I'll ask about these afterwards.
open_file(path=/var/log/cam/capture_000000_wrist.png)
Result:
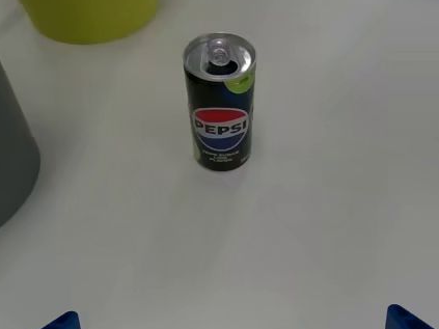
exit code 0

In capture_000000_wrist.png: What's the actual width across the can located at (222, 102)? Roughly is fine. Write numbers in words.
five centimetres
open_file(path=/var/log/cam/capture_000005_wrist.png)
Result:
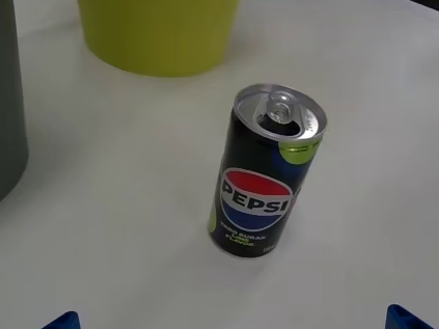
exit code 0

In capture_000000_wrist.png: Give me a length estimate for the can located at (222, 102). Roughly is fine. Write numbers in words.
eleven centimetres
